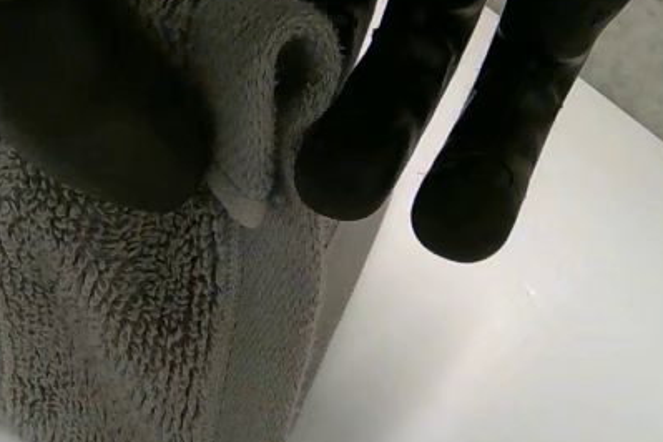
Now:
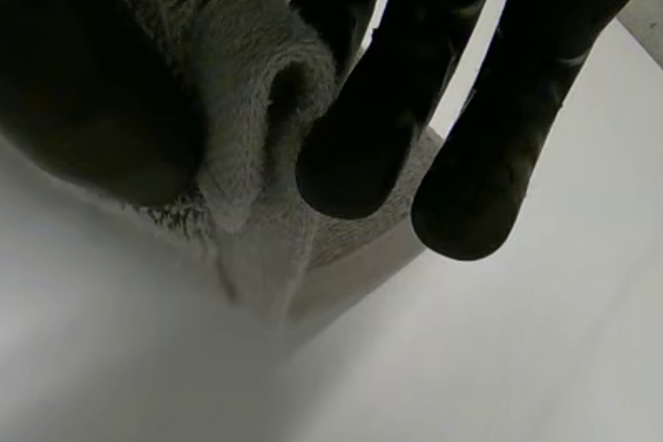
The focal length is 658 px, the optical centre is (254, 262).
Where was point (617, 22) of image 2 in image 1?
[659, 140]
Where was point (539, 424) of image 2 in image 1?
out of view
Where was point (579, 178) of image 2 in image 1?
out of view
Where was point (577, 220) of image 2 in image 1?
out of view
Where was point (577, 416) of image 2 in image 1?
out of view
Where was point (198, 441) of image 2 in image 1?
out of view
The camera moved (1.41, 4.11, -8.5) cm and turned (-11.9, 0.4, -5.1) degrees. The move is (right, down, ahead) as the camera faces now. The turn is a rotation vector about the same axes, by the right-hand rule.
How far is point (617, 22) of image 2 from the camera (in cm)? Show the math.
Match in image 1: (659, 140)
Lens distortion: small
With the camera's turn undone = (659, 140) rotated by (11.9, -0.4, 5.1) degrees = (691, 31)
Disparity in x = 691 - 617 = 74 px
Pixels from centre = 691 - 254 = 437 px
Depth = (focal length * move right - pixels from centre * move ahead) / disparity = (658 * 1.41 - 437 * (-8.5)) / 74 = (927.78 - (-3714.5)) / 74 = 4642.28 / 74 = 62.7 cm
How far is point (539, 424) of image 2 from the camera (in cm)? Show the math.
Match in image 1: out of view, so can't triangulate
Estimated depth ≈ 33.0 cm
